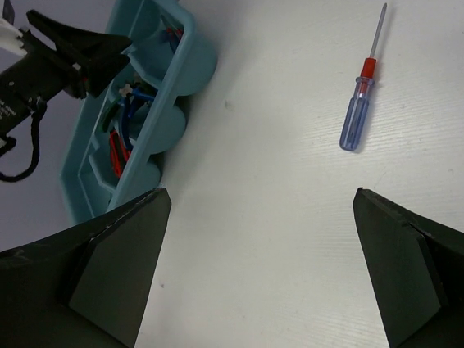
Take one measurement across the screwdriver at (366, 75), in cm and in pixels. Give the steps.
True size ≈ 16.6 cm
Edge pixels: (346, 150), (385, 4)
Apparent size = √((385 − 346)² + (150 − 4)²) = 151 px
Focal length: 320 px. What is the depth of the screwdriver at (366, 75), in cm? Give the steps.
Distance = focal length × true size / apparent size = 320 × 16.6 / 151 = 35.2 cm
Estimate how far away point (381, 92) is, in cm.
34.7
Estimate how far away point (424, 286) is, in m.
0.083
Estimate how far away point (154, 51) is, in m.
0.649
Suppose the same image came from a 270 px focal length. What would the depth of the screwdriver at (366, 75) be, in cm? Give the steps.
Distance = focal length × true size / apparent size = 270 × 16.6 / 151 = 29.7 cm
